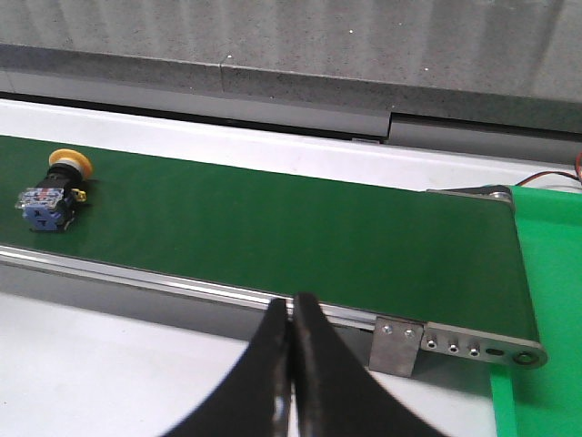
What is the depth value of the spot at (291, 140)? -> That's 24.5 in.
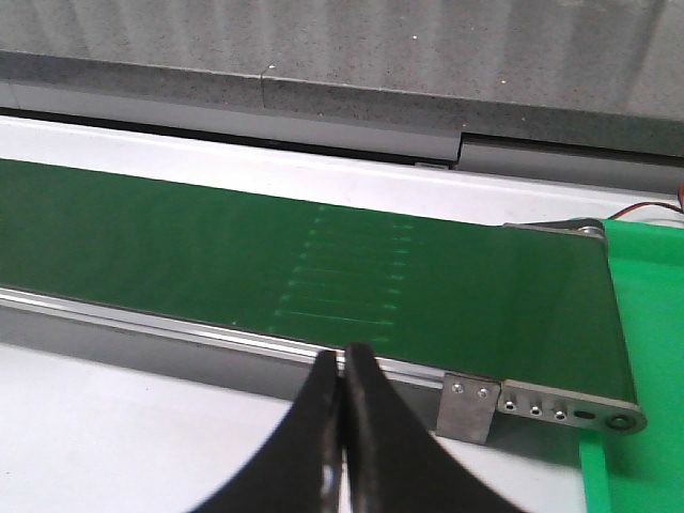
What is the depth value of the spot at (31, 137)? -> That's 26.9 in.
